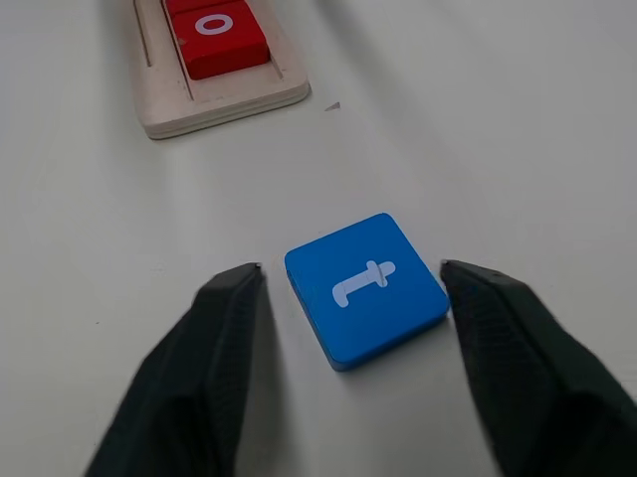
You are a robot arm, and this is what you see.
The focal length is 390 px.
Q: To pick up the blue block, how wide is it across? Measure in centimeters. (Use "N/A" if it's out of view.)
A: 3.3
